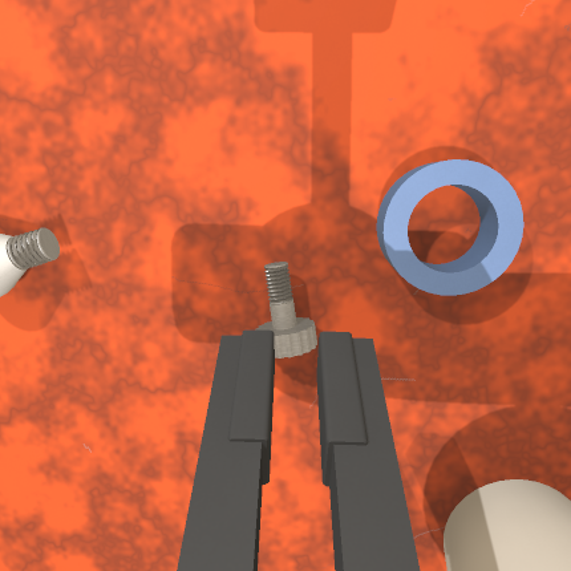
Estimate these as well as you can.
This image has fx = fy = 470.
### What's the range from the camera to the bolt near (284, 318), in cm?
18.6

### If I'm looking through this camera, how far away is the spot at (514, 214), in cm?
17.1

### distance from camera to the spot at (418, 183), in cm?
17.0

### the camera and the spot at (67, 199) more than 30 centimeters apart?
no

